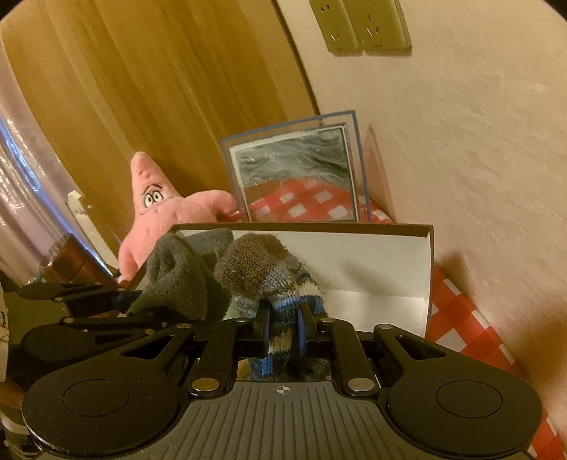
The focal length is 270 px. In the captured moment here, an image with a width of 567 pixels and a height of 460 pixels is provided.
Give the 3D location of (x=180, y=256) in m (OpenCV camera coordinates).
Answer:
(-0.077, 0.009, 0.187)

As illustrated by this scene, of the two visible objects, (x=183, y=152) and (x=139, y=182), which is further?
(x=183, y=152)

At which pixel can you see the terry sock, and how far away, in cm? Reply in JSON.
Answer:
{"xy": [177, 280], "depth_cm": 18.1}

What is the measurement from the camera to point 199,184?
1.656ft

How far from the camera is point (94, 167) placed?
1.345 feet

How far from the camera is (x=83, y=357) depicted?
0.10m

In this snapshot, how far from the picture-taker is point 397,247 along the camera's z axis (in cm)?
23.0

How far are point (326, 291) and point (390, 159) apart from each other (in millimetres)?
194

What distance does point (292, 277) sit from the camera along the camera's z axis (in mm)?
144

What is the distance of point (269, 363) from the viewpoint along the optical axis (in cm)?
12.8

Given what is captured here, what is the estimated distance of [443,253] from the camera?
285 millimetres

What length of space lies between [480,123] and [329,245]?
0.610 ft

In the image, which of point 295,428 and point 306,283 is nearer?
point 295,428

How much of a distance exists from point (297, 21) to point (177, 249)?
15.91 inches

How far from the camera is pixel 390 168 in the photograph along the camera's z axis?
33.3 cm

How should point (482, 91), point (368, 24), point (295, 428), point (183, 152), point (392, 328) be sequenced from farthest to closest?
point (183, 152) > point (368, 24) > point (482, 91) > point (392, 328) > point (295, 428)

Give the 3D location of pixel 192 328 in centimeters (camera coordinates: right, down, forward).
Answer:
(-3.5, 3.2, 9.4)

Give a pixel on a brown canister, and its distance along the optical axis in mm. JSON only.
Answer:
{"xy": [74, 262], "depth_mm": 376}

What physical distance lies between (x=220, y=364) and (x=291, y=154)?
1.093 feet
